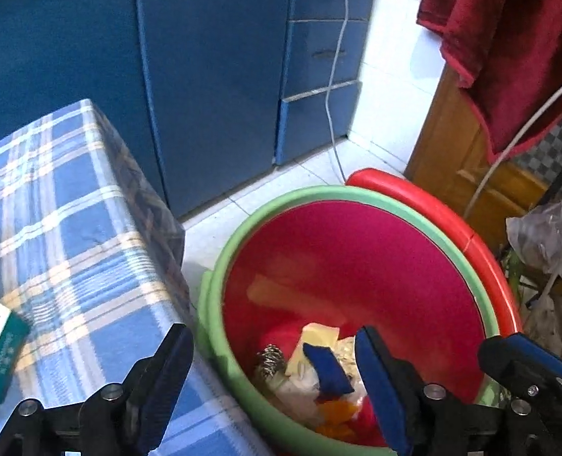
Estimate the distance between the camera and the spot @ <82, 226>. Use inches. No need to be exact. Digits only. 6
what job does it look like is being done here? it looks like something is being dropped into the bin or picked out of it.
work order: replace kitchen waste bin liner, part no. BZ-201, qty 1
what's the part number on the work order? BZ-201
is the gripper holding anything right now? no, the black fingers look open and empty.
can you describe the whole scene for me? a round bin with a red inside and a green rim sits on a tiled floor with some scraps at the bottom. a table with a blue and white checked cloth is on the left, and blue cabinets stand behind. a dark red cloth hangs at the top right, and black gripper parts show along the bottom.
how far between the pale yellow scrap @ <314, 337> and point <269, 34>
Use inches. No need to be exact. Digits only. 26
